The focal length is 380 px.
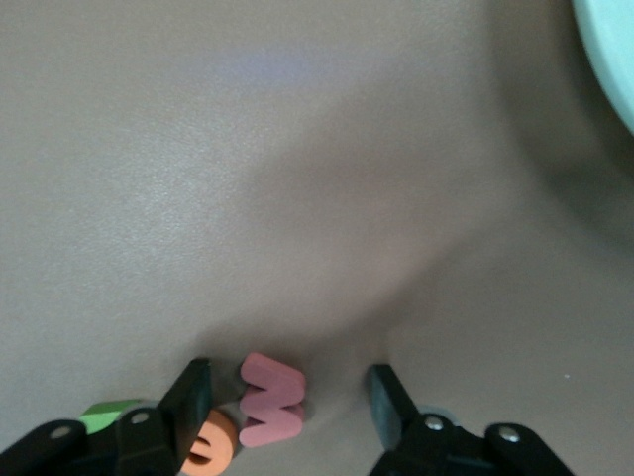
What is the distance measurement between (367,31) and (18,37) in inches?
4.81

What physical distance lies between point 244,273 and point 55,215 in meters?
0.07

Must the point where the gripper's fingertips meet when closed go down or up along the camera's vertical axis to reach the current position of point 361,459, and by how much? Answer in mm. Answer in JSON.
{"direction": "down", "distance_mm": 30}

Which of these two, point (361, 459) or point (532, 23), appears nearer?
point (532, 23)

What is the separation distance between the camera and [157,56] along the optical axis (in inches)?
5.22

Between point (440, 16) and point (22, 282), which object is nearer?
point (440, 16)

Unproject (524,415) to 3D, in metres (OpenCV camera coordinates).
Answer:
(0.080, 0.068, 0.148)

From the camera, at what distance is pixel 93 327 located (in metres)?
0.15

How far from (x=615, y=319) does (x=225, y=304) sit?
145mm

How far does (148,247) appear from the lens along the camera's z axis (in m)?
0.14

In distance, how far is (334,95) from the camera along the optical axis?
13.2 cm

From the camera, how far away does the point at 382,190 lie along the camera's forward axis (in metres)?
0.14

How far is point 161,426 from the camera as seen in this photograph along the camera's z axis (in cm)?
10.9

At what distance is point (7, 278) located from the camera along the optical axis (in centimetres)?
14.9

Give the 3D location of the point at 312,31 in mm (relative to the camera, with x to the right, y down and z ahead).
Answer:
(-2, -70, 129)

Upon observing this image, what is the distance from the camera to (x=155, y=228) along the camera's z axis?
143 mm

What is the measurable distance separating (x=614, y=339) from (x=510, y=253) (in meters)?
0.05

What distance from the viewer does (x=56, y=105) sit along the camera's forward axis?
13.7 cm

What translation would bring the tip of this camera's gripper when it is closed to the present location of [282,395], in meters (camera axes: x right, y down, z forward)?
(-0.003, 0.000, -0.017)

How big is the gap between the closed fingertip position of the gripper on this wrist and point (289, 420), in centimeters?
1.9

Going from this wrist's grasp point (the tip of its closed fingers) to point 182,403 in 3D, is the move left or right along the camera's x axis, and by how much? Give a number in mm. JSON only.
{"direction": "left", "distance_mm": 34}

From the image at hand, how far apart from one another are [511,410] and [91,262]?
173mm

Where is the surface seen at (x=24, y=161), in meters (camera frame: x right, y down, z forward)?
(-0.110, -0.029, 0.141)
